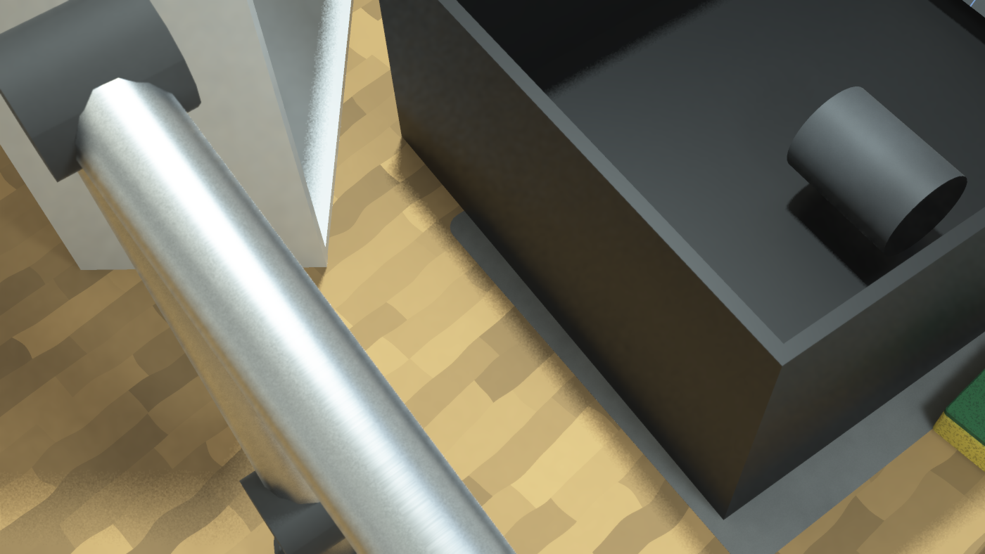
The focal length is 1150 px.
The range from the camera to the mug at pixel (875, 170) is 789 mm.
The nearer to the camera, of the spot at (54, 1) and the spot at (812, 58), is the spot at (54, 1).
Between the mug at pixel (875, 170) and the spot at (870, 413), the distance is 167 mm.
